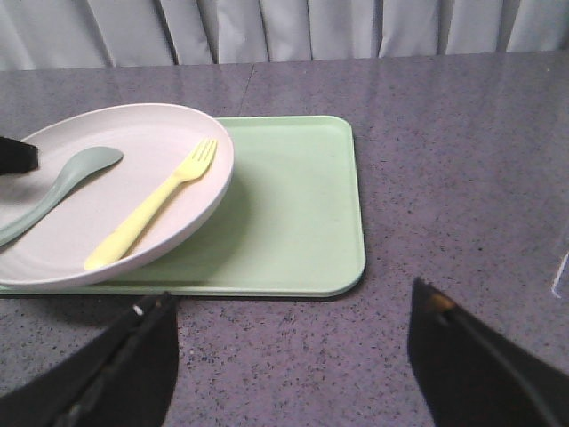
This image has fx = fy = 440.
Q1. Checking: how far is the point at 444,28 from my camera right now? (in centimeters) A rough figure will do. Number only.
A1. 65

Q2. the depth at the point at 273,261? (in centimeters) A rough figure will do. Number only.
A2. 36

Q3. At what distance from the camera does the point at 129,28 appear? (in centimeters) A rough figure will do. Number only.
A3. 67

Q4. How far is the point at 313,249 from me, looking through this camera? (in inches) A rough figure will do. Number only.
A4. 14

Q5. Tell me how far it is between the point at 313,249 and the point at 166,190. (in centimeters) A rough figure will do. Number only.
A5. 15

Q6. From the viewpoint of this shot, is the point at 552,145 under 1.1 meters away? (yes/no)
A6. yes

